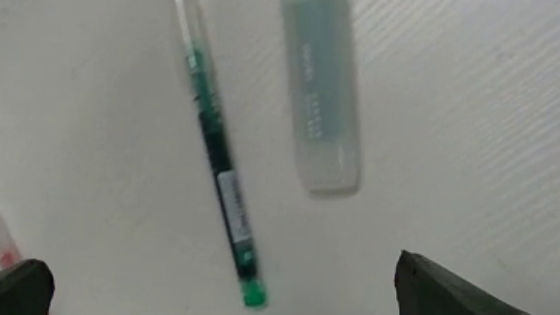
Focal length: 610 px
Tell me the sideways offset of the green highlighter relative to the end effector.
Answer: Right 1.3 in.
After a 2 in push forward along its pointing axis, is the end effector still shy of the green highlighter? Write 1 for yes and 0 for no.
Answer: 1
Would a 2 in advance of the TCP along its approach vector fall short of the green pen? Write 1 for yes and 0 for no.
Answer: 1
